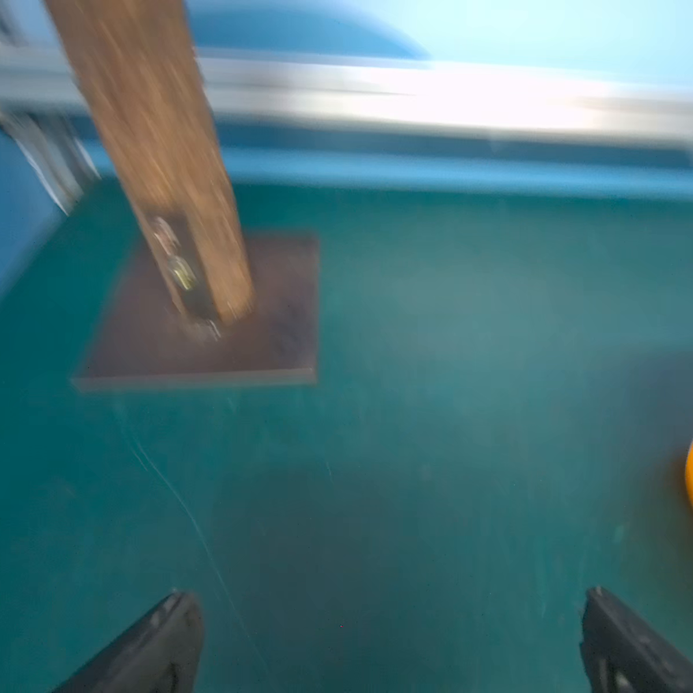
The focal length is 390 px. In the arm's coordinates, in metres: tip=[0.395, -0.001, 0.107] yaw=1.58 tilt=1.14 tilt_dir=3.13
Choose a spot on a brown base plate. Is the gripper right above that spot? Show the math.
Brown base plate: pixel (205, 361)
Going straight down, the gripper lands at: (381, 631)
Offset right in the picture ≈ -0.109 m
Offset up in the picture ≈ 0.128 m
Picture right, in the arm's axes = (cos(yaw), sin(yaw)) = (cos(1.58), sin(1.58)) = (-0.009, 1.000)
Picture up, in the arm's axes = (-sin(yaw), cos(yaw)) = (-1.000, -0.009)
Move = offset right × picture right + offset up × picture up = -0.109 × (-0.009, 1.000) + 0.128 × (-1.000, -0.009) = (-0.127, -0.110) m
Goal = tip + move = (0.395, -0.001) + (-0.127, -0.110) = (0.268, -0.111) m
Length of the move = √((-0.127)² + (-0.110)²) = 0.168 m
Lined up (within 0.02 m)? 0.168 ≥ 0.02, so no
